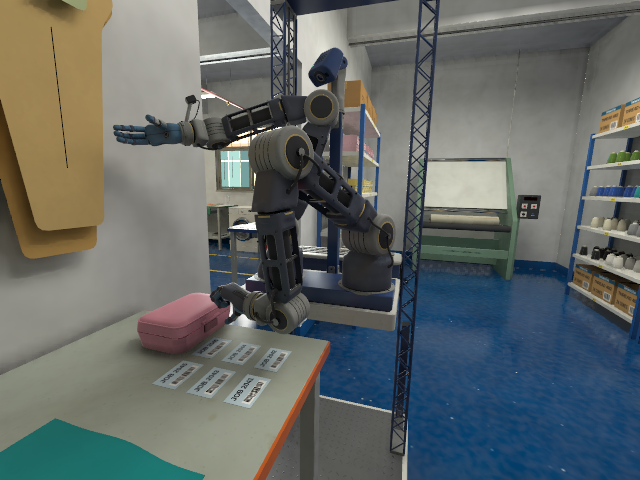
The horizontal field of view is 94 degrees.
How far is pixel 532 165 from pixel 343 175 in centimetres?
327.1

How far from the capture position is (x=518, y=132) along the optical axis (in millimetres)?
4690

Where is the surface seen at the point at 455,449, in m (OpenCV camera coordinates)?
(0.660, 1.020, 1.460)

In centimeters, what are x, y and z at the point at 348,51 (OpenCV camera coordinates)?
(32.5, -215.1, 342.1)

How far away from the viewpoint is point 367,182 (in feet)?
10.590

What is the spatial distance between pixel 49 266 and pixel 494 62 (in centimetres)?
587.0

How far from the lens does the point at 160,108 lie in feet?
3.170

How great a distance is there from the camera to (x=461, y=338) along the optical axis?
8.384 feet

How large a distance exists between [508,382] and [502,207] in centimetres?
313.2

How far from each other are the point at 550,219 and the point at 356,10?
4191 millimetres

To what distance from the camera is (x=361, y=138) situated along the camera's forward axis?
94.44 inches

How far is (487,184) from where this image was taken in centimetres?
454.5

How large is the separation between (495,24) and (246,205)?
15.934 feet

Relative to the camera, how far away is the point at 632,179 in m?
3.278

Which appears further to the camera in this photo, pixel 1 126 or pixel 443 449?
pixel 443 449

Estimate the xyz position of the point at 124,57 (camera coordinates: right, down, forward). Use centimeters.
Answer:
(-54.6, -51.0, 83.7)

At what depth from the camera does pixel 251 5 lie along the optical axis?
1440 mm

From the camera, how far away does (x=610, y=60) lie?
379.9 centimetres

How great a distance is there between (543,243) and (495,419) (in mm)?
4229

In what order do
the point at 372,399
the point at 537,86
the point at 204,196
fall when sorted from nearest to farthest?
the point at 204,196, the point at 372,399, the point at 537,86

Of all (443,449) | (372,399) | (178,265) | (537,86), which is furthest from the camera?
(537,86)

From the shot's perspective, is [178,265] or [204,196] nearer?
[178,265]

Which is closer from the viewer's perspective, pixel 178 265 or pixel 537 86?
pixel 178 265
